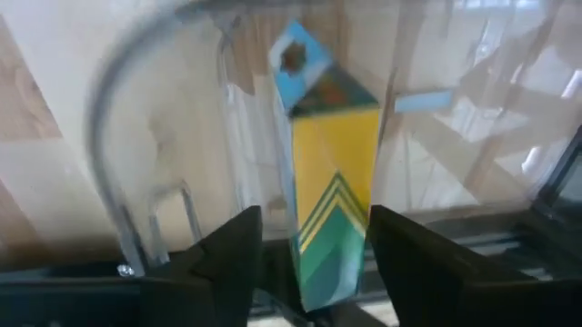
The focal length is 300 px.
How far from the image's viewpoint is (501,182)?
0.745 ft

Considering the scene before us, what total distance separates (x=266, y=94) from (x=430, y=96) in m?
0.098

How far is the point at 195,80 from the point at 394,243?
0.403 ft

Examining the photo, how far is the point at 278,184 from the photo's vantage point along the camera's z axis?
0.647 ft

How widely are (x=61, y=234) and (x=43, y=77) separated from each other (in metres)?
0.112

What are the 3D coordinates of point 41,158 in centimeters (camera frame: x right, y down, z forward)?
(-14.1, -0.4, 16.3)

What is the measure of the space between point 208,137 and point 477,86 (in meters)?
0.163

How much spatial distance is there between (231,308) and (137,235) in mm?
167

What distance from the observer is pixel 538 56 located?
0.171m

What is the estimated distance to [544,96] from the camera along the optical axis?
18.7 cm

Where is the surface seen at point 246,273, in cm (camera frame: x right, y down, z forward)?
(-1.3, 3.0, 8.2)

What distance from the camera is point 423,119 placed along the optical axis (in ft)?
0.604

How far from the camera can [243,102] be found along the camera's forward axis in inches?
6.35

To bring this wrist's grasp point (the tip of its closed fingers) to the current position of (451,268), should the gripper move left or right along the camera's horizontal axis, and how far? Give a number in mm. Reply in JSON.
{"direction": "right", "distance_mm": 23}

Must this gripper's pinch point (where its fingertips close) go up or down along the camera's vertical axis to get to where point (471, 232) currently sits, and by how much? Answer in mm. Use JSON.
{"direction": "down", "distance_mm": 34}

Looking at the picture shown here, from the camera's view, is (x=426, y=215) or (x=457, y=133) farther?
(x=426, y=215)

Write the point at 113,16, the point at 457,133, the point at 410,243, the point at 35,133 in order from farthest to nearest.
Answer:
the point at 457,133
the point at 35,133
the point at 113,16
the point at 410,243

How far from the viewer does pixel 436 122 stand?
0.187 metres

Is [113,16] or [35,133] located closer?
[113,16]

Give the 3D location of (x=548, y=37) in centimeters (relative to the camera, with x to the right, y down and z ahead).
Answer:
(14.4, -7.3, 16.5)

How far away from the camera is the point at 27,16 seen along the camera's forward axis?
0.413ft

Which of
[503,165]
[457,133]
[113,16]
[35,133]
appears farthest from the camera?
[503,165]

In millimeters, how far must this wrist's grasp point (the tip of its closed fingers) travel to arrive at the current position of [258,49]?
90

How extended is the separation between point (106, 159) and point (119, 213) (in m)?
0.042

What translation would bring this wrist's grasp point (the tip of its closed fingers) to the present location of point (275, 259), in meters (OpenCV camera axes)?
(-0.022, 0.049, 0.104)

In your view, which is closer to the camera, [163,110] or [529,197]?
[163,110]

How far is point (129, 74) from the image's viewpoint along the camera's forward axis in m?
0.145
